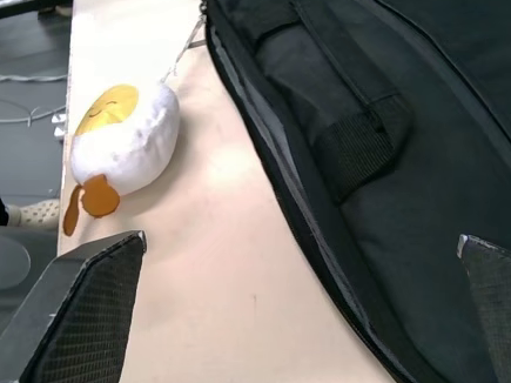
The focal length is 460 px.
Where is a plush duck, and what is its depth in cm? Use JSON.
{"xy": [126, 134], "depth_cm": 26.4}
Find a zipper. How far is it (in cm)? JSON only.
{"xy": [416, 37], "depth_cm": 27.1}
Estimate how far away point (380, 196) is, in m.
0.216
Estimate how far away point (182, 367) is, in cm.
21.1
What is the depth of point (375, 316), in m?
0.194
